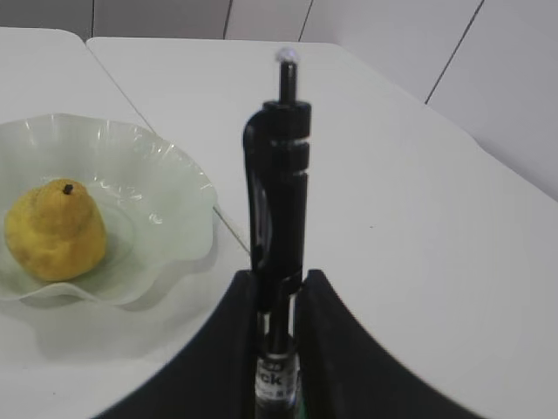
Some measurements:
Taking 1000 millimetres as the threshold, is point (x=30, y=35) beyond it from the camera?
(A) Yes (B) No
B
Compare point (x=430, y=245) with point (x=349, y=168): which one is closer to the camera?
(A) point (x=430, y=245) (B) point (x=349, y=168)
A
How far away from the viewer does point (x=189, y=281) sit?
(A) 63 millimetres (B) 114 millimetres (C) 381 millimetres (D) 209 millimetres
C
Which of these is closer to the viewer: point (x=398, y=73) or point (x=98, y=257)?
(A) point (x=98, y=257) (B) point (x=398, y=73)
A
